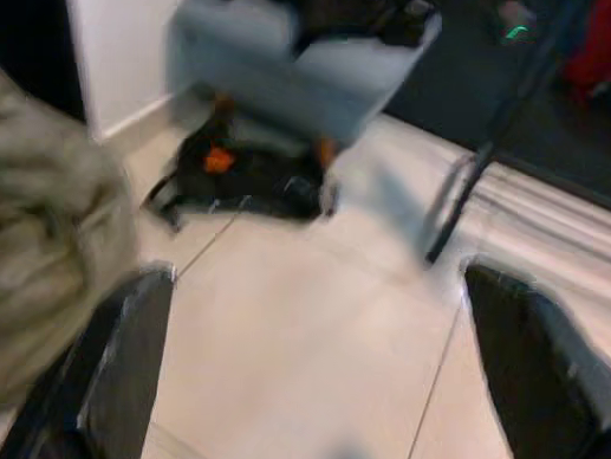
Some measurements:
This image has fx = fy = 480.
the spot at (349,417) vs the spot at (558,399) nearer = spot at (558,399)
the spot at (589,355) vs the spot at (499,284) nearer = spot at (589,355)
the spot at (459,200) vs the spot at (514,439) nearer = spot at (514,439)
depth to the spot at (154,386) (cm) = 9.7
Euclidean the spot at (459,200)–the spot at (589,355) (cm) = 117.6
the spot at (154,386) to the spot at (514,439) dist (cm) = 6.8
